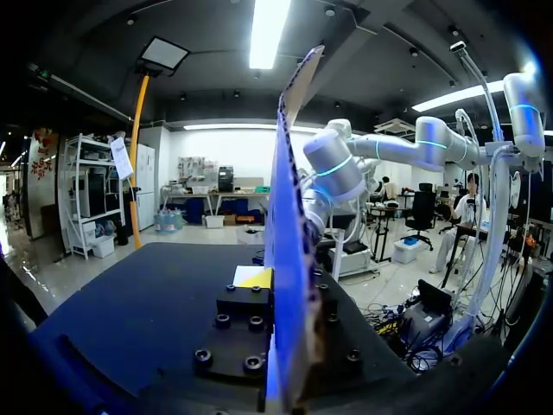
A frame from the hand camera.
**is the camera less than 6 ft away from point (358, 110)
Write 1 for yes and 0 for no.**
0

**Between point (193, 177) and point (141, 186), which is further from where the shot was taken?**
Point (193, 177).

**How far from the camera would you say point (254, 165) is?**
~15.5 ft.

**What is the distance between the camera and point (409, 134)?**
~14.6 ft.

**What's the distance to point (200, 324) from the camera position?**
~0.8 ft.

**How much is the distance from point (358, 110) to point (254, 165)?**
~11.6 ft.

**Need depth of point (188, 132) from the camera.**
~14.5 ft.

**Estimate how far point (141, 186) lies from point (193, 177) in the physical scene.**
~4.9 ft.

